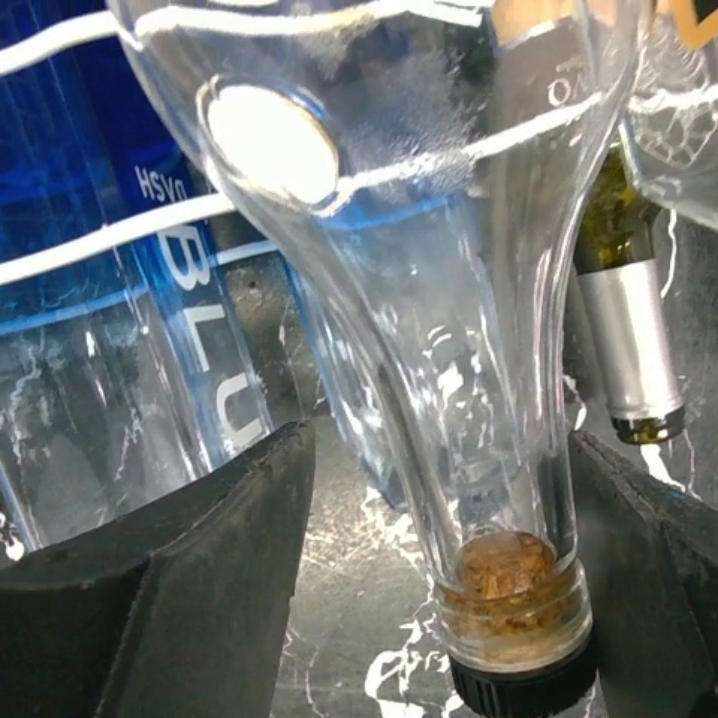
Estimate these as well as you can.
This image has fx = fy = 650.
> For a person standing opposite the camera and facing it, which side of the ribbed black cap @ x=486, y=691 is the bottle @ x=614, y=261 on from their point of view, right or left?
left
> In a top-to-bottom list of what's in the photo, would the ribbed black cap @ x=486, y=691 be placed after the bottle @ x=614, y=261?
yes
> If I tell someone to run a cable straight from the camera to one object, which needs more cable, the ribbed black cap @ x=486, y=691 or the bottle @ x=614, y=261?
the bottle
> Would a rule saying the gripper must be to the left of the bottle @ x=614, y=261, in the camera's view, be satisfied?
yes
